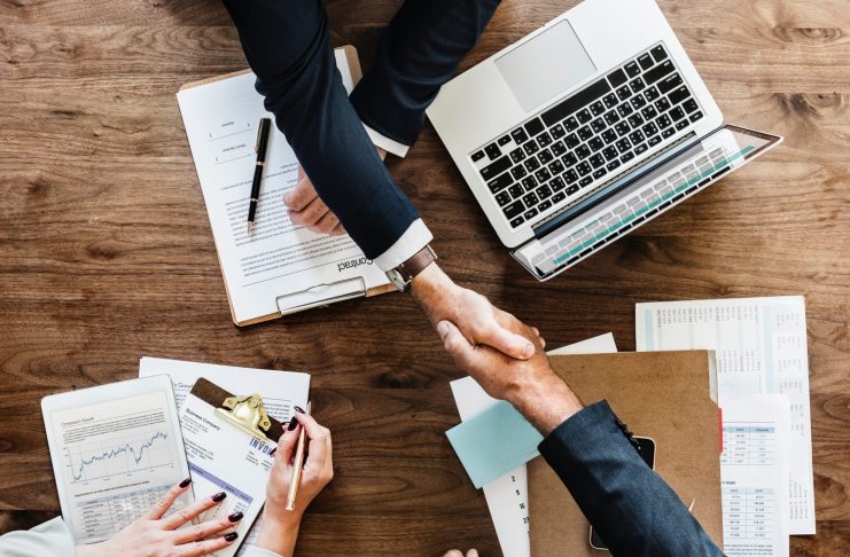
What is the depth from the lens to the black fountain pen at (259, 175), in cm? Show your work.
Edge pixels: (266, 117), (248, 232)
Actual size across the view ≈ 19.8 cm
Apparent size = √((266 − 248)² + (232 − 117)²) = 116 px
Focal length ≈ 740 px
Distance from the camera = focal length × actual size / apparent size = 740 × 19.8 / 116 = 126.3 cm
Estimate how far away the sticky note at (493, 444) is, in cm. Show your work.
Edge pixels: (464, 468), (534, 427)
Actual size across the view ≈ 13.9 cm
Apparent size = √((534 − 464)² + (468 − 427)²) = 81 px
Distance from the camera = focal length × actual size / apparent size = 740 × 13.9 / 81 = 127.0 cm
